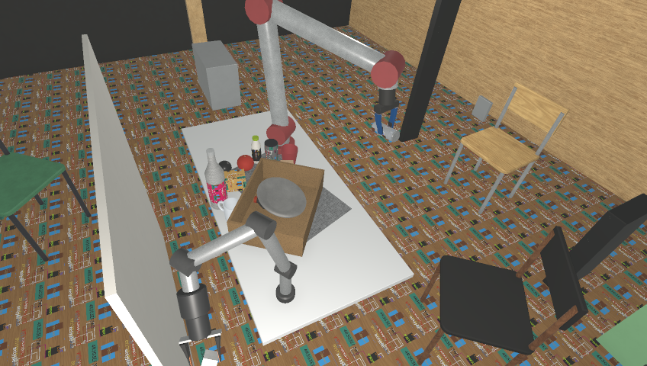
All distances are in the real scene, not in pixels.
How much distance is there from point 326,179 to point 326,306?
2.168ft

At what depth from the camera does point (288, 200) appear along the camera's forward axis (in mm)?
1526

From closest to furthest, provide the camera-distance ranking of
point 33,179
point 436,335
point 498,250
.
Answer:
point 436,335 → point 33,179 → point 498,250

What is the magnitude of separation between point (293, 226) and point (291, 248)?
145 mm

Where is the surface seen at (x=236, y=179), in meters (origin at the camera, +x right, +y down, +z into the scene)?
(-0.390, -0.015, 1.594)

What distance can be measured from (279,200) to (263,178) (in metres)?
0.253

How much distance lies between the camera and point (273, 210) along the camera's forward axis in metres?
1.456

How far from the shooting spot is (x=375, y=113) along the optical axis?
4.959 feet

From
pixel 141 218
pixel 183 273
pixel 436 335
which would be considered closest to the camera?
pixel 183 273

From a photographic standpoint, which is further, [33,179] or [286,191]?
[33,179]

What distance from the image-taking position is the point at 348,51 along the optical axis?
1.398 metres

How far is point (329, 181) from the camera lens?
5.710ft

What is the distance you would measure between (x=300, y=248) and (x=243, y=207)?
313 mm

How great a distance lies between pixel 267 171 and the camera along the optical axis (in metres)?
1.682

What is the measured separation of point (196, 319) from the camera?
0.881m

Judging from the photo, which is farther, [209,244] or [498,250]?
[498,250]

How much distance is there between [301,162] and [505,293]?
1.214 m

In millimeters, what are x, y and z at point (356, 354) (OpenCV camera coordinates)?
(182, 945, 1959)

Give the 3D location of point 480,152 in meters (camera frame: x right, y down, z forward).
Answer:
(1.151, -0.221, 2.620)

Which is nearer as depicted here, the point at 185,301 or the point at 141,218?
the point at 185,301

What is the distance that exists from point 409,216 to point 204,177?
5.351 ft

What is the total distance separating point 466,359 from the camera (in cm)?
198.6

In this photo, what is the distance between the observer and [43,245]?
7.575ft
